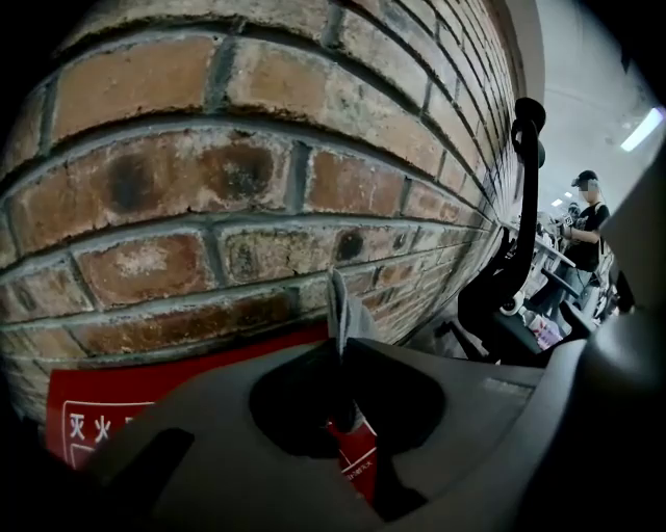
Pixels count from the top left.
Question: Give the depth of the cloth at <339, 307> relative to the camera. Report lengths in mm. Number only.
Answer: 101

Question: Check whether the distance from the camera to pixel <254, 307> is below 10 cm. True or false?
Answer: false

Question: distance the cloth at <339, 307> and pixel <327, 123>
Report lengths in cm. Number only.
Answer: 12.4

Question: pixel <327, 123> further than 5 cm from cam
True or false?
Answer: true

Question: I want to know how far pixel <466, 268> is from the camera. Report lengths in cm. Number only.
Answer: 82.9

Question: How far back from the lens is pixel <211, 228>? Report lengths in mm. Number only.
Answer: 83

